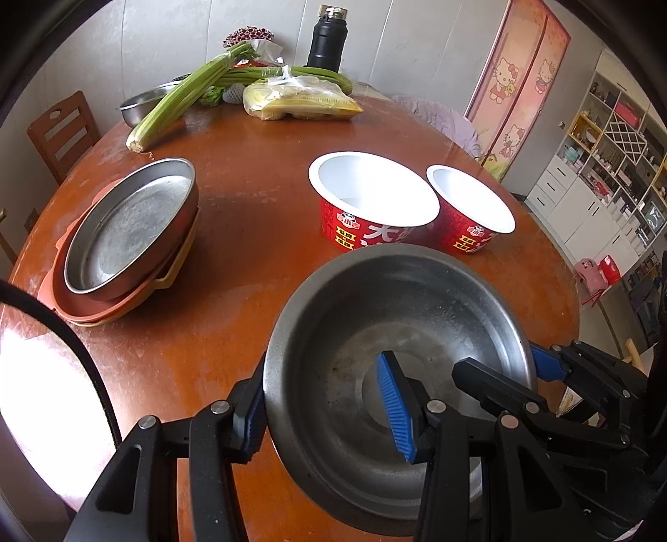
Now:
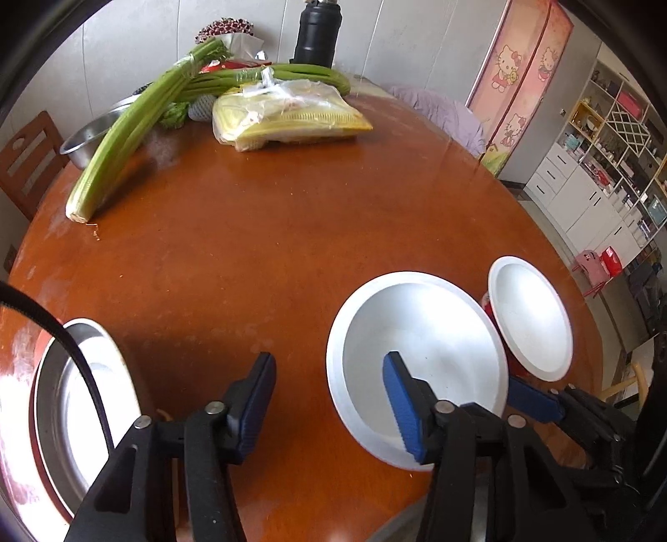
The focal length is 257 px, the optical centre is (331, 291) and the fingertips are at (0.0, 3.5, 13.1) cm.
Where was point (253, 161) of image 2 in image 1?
[272, 127]
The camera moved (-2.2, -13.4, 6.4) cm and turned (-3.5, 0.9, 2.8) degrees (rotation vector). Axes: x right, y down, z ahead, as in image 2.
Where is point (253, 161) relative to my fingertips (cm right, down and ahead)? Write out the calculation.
Same point in image 1: (272, 127)
Lens distortion: too large to triangulate
Estimated depth ≈ 27.0 cm
Right of the camera ≈ -9.4 cm
Down from the camera ≈ -15.7 cm
From the fingertips = (right, down, depth) - fingertips = (-9.4, -15.7, 27.0) - (0.0, 3.5, 13.1) = (-9.4, -19.2, 13.9) cm
Between the fingers? no
